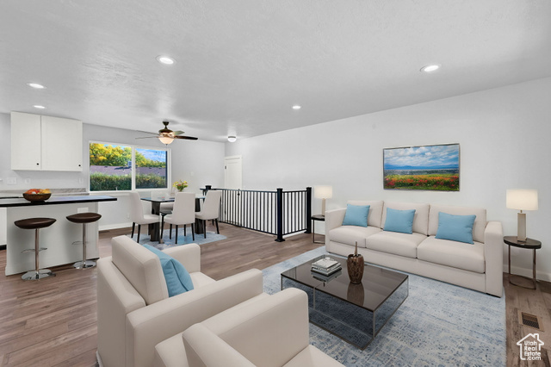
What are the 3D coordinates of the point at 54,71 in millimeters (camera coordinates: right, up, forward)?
(-2532, 1288, 2756)

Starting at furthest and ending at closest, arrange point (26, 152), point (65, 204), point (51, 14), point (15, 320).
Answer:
point (26, 152) → point (65, 204) → point (15, 320) → point (51, 14)

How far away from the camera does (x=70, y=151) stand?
4.94m

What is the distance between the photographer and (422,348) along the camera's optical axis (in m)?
1.85

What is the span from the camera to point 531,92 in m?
3.11

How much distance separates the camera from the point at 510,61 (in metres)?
2.58

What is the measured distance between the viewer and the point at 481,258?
2.70m

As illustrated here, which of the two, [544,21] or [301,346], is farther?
[544,21]

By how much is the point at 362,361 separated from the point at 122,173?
6.40m

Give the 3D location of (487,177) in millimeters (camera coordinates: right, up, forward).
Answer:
(3035, 92, 3438)

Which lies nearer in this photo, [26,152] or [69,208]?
[69,208]

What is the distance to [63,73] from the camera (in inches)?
111

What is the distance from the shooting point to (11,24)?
194cm

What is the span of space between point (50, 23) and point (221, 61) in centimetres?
139

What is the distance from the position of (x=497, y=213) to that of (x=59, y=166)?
301 inches

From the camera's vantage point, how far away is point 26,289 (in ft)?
9.11

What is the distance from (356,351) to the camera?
182 cm

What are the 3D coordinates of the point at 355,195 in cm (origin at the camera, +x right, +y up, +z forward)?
(161, -25, 487)

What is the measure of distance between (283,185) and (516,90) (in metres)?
4.55

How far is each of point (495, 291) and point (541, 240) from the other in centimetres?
119

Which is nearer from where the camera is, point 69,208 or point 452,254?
point 452,254

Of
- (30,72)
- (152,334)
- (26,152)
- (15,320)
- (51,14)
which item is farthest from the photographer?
(26,152)

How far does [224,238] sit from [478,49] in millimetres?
4816
